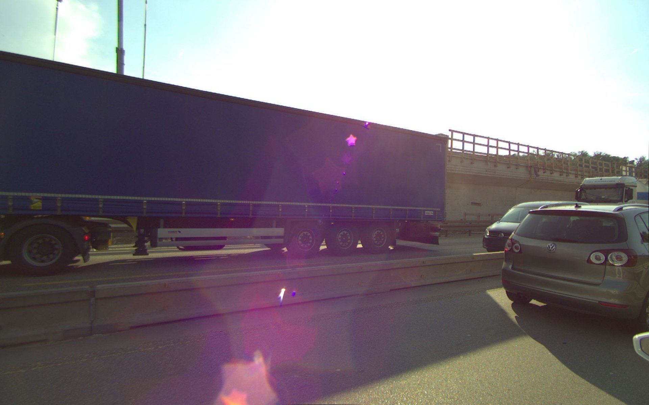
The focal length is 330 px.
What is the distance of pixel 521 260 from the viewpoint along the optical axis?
13.9 ft

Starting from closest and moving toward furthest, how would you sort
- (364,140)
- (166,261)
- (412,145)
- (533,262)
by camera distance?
(533,262) < (166,261) < (364,140) < (412,145)

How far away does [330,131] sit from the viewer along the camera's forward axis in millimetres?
9591

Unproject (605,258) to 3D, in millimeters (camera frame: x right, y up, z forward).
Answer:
(3068, -568, 3659)

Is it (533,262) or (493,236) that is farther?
(493,236)

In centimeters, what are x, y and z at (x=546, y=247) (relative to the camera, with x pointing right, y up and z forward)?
(261, -49, 396)

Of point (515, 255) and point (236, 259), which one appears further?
point (236, 259)

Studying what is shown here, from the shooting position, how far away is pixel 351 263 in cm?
817

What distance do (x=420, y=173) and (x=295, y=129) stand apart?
15.8ft

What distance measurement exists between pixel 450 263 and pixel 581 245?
325 centimetres

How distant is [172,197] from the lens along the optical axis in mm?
7528

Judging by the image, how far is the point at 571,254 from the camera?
380cm

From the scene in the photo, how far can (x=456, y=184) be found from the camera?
24473 mm

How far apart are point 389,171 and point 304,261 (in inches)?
164

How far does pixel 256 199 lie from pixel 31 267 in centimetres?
480

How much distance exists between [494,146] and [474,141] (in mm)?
2248

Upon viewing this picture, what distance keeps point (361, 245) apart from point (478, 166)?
626 inches

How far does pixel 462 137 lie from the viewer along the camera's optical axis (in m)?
22.9

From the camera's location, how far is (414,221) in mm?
11423

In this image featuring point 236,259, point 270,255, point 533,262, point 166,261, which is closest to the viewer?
point 533,262

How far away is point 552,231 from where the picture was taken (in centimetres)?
399

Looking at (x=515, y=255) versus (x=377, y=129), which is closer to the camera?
(x=515, y=255)

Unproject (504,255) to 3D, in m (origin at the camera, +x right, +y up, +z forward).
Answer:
(2.37, -0.65, 4.46)
